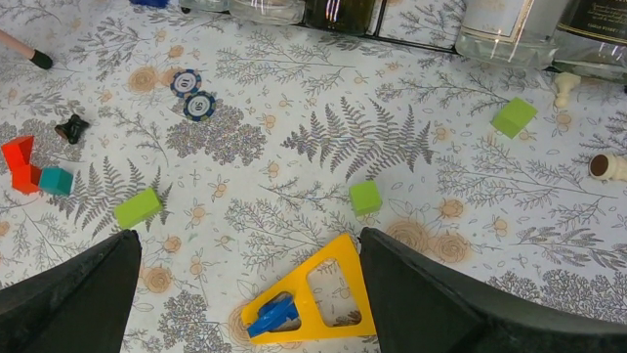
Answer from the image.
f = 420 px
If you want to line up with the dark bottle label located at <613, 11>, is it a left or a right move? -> The dark bottle label located at <613, 11>? right.
